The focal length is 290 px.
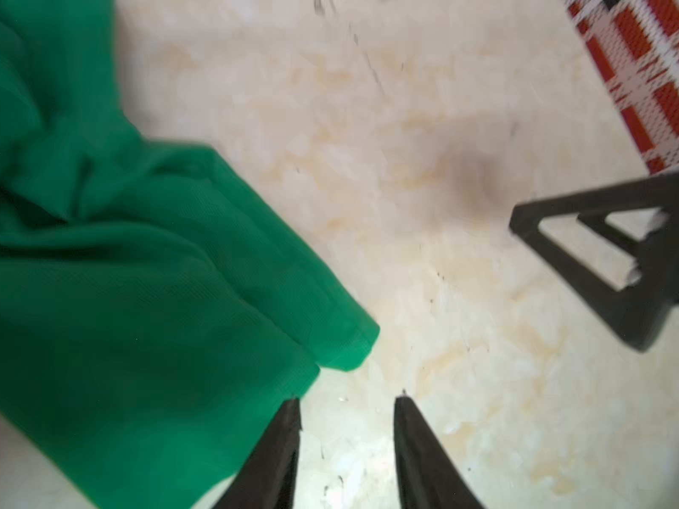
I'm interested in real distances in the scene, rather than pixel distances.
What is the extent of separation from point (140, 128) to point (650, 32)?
0.613 metres

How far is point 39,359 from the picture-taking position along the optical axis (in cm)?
15.6

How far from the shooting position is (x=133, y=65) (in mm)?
210

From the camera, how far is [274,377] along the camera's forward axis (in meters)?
0.170

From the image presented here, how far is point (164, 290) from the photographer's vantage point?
16.8 centimetres

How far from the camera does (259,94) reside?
0.232m

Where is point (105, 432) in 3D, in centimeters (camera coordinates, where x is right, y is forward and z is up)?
(-12.4, 15.4, -8.8)

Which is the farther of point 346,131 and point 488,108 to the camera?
point 488,108

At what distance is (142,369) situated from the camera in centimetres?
16.4

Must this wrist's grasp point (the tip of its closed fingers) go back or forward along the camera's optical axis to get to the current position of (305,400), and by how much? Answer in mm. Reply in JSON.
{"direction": "forward", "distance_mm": 98}

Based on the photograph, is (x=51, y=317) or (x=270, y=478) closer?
(x=270, y=478)

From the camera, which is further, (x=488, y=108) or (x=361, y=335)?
(x=488, y=108)

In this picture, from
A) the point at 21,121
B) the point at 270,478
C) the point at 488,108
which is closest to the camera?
the point at 270,478

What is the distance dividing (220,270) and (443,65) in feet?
0.965

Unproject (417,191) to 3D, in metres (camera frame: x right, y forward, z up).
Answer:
(0.070, 0.253, 0.052)

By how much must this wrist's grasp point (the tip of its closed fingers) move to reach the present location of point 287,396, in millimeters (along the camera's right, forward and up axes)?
(-32, 76, -29)

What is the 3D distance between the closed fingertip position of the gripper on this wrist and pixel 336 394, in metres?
0.112

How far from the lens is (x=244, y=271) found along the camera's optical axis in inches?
7.53

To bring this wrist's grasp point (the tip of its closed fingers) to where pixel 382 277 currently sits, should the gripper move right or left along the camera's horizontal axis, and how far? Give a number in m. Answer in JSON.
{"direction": "right", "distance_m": 0.033}

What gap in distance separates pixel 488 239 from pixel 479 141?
0.098 metres

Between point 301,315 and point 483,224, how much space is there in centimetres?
18.9

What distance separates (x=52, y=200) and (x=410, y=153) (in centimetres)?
25.2

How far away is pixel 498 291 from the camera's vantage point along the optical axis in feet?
0.833

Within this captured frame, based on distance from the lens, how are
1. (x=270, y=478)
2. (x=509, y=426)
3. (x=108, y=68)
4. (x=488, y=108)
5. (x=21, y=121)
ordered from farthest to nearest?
(x=488, y=108) → (x=509, y=426) → (x=108, y=68) → (x=21, y=121) → (x=270, y=478)

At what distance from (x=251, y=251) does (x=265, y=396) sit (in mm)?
86

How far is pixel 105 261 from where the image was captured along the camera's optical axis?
166 millimetres

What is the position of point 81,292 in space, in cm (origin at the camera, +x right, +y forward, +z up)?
(-14.0, 15.8, -1.9)
